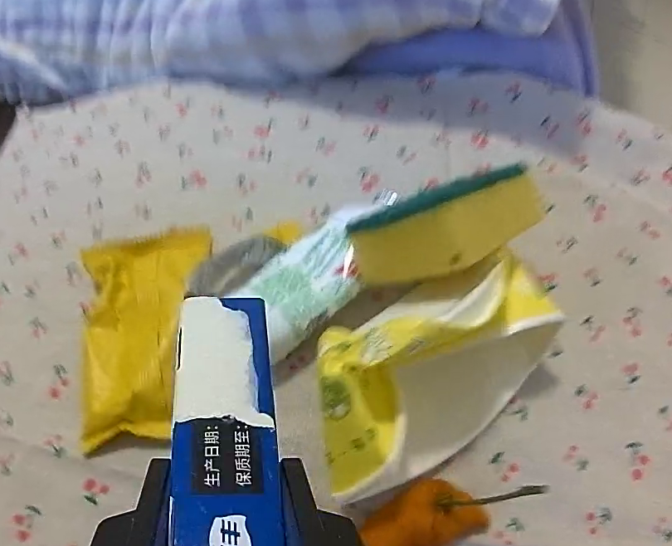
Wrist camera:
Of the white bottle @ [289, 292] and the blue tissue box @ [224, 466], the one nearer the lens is the blue tissue box.
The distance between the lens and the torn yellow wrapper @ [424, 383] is 20.0 centimeters.
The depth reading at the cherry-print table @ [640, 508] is 19.3 centimeters.
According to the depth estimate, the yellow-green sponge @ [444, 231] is 18.9 centimeters from the camera.
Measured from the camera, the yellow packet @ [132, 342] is 23.3 centimeters away.
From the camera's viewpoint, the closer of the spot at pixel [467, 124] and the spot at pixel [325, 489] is the spot at pixel [325, 489].
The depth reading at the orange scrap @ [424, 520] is 18.0 centimeters.
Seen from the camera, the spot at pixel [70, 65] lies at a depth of 49.5 centimeters.
